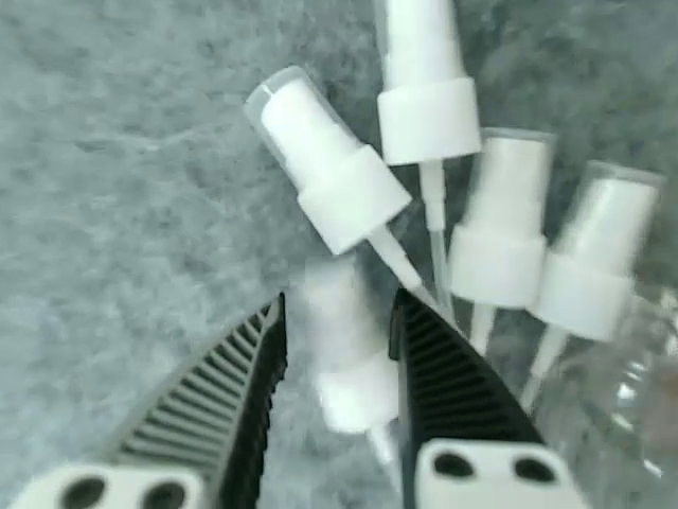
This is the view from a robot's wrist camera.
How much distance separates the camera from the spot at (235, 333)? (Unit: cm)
11.4 cm

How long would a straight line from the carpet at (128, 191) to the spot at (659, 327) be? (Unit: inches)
6.2 in

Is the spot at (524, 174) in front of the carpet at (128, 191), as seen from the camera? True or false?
true

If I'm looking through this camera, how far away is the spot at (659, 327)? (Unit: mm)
136 mm

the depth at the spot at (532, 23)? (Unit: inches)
5.2 in

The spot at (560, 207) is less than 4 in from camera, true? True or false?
false

